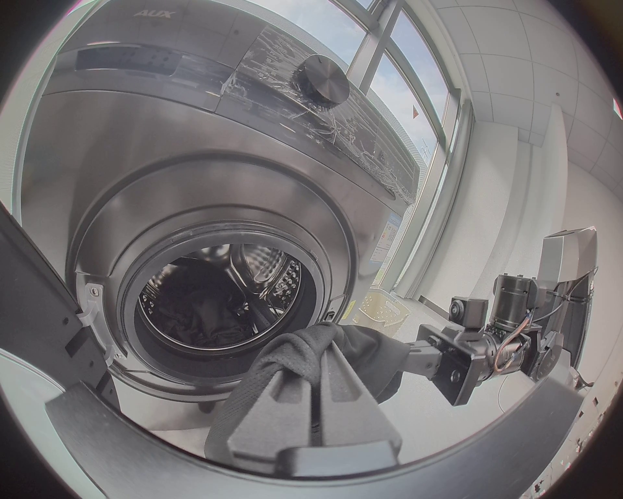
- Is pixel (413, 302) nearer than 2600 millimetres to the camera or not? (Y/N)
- Y
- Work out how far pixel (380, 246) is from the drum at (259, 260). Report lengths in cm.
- It's about 38.3 centimetres.
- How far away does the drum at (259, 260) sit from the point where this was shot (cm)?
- About 54.7 centimetres from the camera.
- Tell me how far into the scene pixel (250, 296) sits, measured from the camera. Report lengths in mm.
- About 562 millimetres.
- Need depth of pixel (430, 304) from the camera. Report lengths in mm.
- Roughly 1879 millimetres from the viewpoint.
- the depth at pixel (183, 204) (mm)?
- 133 millimetres from the camera.
